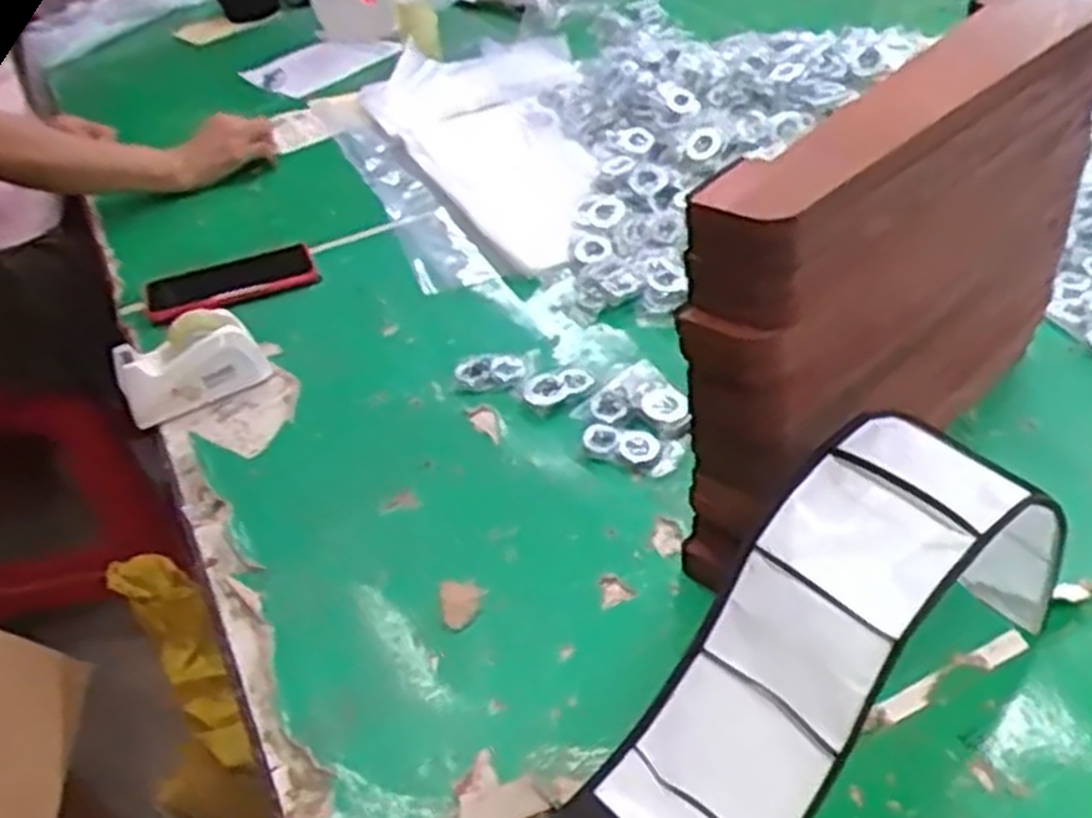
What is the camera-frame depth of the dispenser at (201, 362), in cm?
81.6
